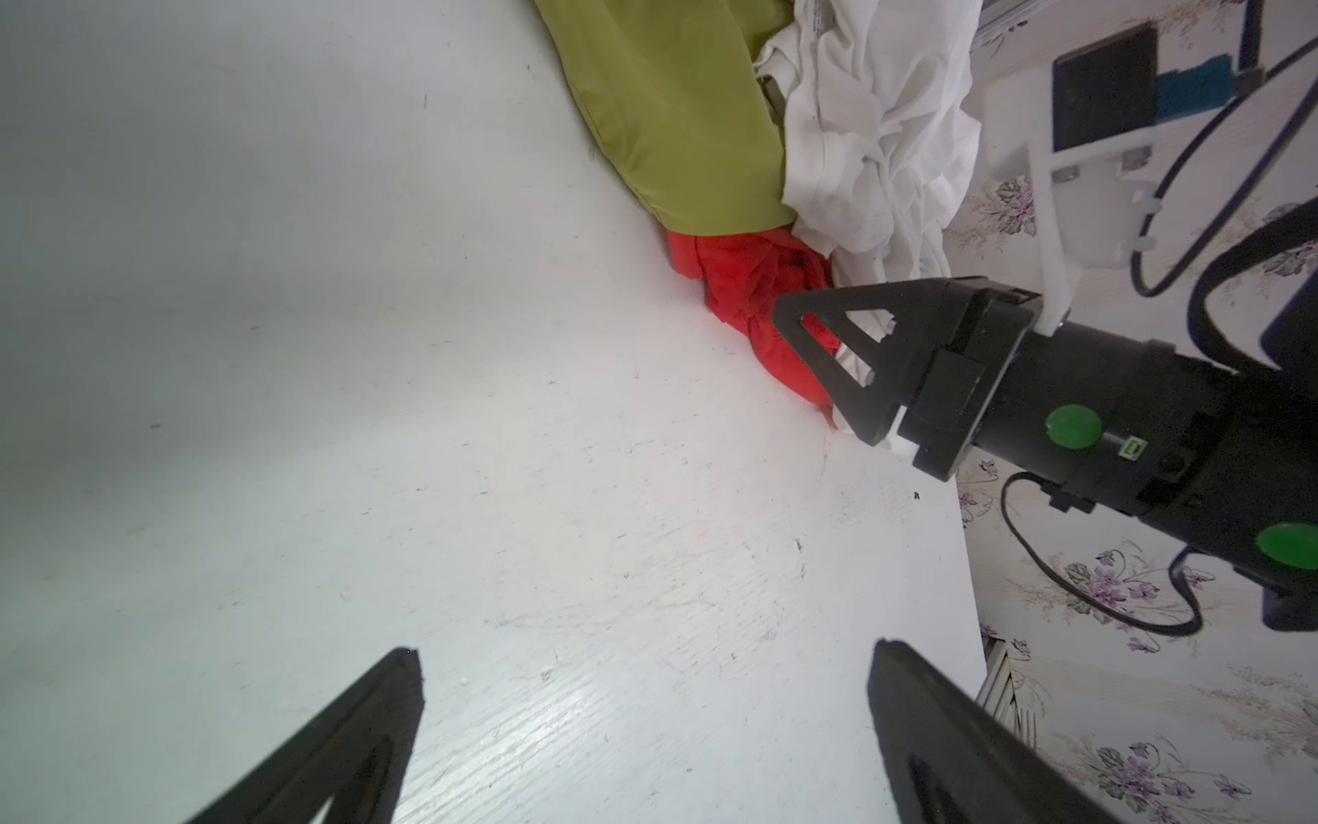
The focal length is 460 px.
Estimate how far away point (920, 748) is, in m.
0.080
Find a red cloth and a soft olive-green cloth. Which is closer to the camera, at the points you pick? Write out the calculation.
Red cloth: at (757, 267), depth ≈ 26.2 cm
Soft olive-green cloth: at (656, 58), depth ≈ 22.2 cm
Compare the depths: 22.2 < 26.2
Closer to the camera: soft olive-green cloth
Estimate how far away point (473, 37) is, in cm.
20.5
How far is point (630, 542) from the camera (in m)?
0.235
